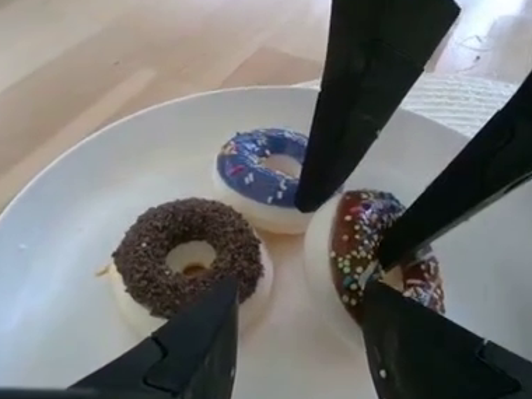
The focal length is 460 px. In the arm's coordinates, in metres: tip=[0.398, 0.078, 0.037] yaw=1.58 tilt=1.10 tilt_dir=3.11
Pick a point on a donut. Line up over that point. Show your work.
Donut: at (191, 244)
Where the gripper would land: (277, 363)
Gap right in the picture ≈ -0.027 m
Gap up in the picture ≈ 0.027 m
Picture right, in the arm's axes = (cos(yaw), sin(yaw)) = (cos(1.58), sin(1.58)) = (-0.009, 1.000)
Picture up, in the arm's axes = (-sin(yaw), cos(yaw)) = (-1.000, -0.009)
Move = gap right × picture right + gap up × picture up = -0.027 × (-0.009, 1.000) + 0.027 × (-1.000, -0.009) = (-0.027, -0.027) m
Target = tip + move = (0.398, 0.078) + (-0.027, -0.027) = (0.371, 0.051) m
Distance to move = √((-0.027)² + (-0.027)²) = 0.038 m
Lined up before the move (within 0.02 m)? 0.038 ≥ 0.02, so no
